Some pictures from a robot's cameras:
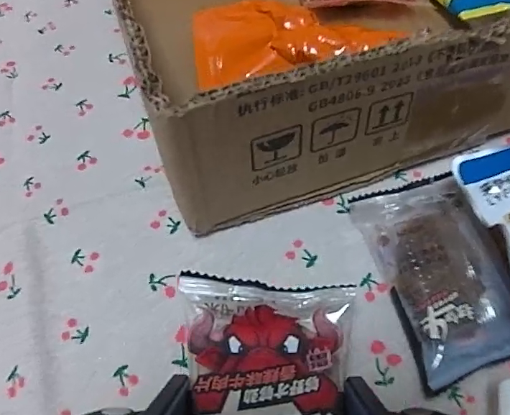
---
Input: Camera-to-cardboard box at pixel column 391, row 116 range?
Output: Roughly 8.0 in
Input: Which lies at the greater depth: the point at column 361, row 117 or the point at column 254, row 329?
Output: The point at column 361, row 117
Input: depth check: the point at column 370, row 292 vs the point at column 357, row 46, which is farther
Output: The point at column 357, row 46
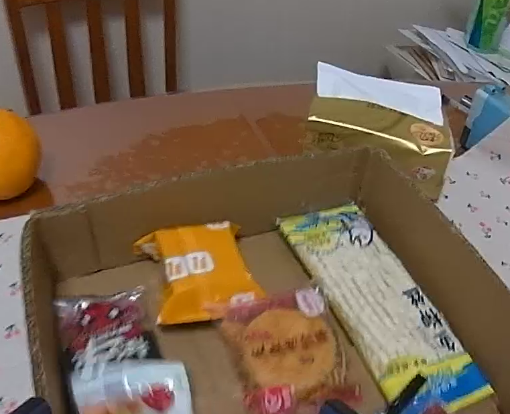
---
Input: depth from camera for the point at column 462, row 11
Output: Roughly 52.4 in
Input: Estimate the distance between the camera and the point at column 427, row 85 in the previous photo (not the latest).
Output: Roughly 7.7 in
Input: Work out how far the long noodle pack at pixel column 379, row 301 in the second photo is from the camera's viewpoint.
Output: Roughly 11.8 in
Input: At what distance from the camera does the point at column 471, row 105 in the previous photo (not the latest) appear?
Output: Roughly 8.5 in
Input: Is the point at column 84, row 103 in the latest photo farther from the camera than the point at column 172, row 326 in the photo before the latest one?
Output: Yes
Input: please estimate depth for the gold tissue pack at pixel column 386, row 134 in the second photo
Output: Roughly 16.2 in
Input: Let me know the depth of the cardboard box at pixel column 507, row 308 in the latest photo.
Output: Roughly 10.0 in
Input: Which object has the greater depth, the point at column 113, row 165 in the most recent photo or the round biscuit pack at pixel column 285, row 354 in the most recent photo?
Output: The point at column 113, row 165 in the most recent photo
